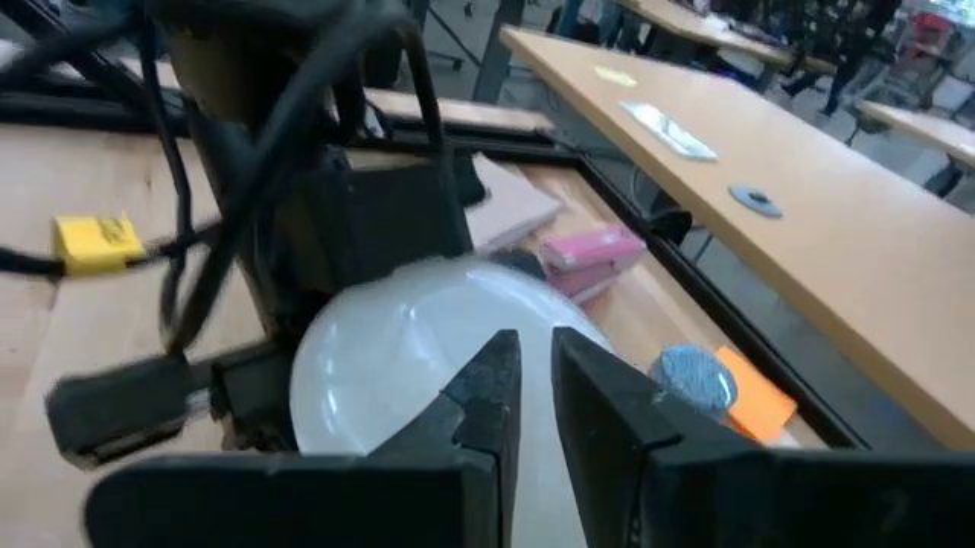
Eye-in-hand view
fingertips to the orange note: 36.9 cm
